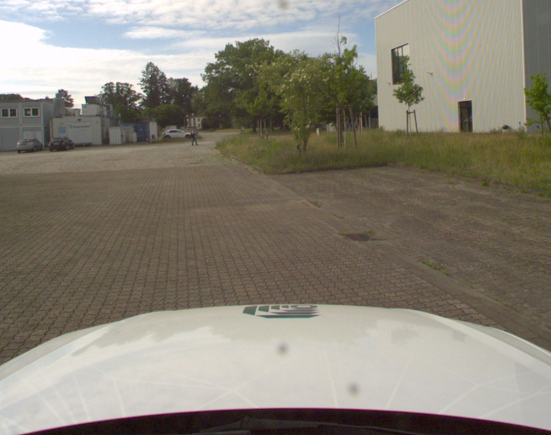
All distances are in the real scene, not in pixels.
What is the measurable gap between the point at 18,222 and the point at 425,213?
7.40 m

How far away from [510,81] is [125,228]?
34.3 meters

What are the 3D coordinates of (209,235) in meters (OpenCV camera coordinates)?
(-1.04, 0.25, 7.31)

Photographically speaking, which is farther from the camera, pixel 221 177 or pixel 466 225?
pixel 221 177

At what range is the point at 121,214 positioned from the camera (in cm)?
904

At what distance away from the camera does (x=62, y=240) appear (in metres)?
7.27

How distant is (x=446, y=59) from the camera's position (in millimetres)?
40726

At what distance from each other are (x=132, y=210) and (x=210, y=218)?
195cm

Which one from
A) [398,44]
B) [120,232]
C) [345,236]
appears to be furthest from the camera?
[398,44]

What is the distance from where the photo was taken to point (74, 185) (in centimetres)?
1407

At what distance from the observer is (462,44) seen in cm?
3807

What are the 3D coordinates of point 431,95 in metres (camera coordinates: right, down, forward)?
(15.59, -12.01, 44.22)

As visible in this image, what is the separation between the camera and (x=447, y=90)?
41.4m

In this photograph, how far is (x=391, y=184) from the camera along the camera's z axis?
11.5 meters

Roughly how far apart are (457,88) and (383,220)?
3715 centimetres

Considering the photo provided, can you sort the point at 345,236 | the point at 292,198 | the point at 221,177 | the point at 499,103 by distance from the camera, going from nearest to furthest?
the point at 345,236, the point at 292,198, the point at 221,177, the point at 499,103

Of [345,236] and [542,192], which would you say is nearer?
[345,236]

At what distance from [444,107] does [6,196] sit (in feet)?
129

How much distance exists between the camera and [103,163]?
23.6 metres

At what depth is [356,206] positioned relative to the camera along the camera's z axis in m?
9.13

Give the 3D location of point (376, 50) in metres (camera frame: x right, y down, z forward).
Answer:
(12.70, -20.67, 54.51)

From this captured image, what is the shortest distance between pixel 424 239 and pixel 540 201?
354 cm
